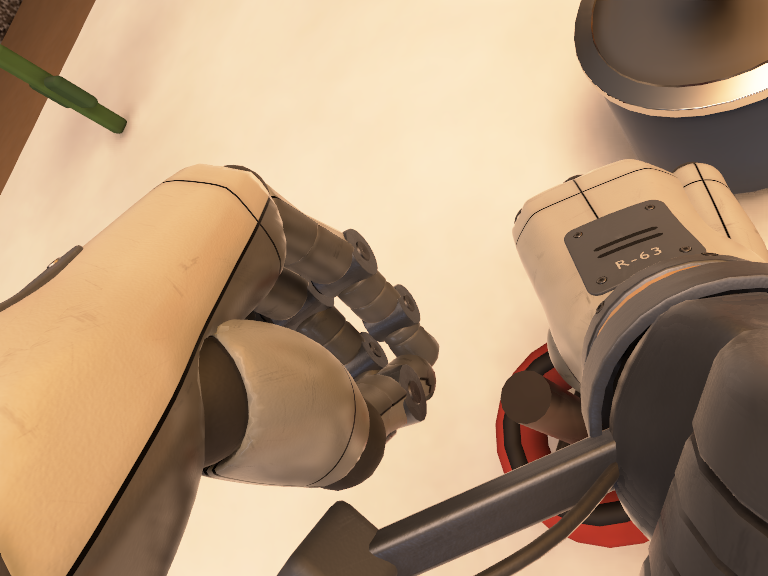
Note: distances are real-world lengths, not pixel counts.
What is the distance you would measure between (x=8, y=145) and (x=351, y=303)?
4107mm

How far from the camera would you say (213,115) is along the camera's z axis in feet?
2.42

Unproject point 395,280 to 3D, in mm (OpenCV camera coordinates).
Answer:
(9, -6, 478)

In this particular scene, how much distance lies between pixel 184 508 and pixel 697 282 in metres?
0.11

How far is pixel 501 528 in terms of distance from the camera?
0.14m

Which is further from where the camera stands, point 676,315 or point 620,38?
point 620,38

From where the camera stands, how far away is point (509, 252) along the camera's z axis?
42.5 cm

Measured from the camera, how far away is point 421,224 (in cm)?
48.2

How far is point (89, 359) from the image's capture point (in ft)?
0.26

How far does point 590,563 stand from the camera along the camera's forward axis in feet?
1.08

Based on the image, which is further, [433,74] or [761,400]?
[433,74]

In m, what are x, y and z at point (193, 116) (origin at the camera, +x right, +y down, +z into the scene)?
(-0.243, -0.219, 0.766)

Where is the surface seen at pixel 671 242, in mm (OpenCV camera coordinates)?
(85, -14, 178)

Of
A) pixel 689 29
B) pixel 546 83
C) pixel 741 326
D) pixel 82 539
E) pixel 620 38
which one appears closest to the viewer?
pixel 82 539

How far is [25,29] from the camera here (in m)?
4.18

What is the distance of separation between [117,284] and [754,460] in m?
0.09

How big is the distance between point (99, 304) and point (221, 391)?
0.02 m

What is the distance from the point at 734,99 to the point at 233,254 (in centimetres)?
25.1

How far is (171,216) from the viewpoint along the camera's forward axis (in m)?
0.11

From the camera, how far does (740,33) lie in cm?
27.7

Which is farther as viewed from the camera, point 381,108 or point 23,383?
point 381,108

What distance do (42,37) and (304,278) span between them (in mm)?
4584

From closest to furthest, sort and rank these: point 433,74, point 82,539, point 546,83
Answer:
point 82,539
point 546,83
point 433,74
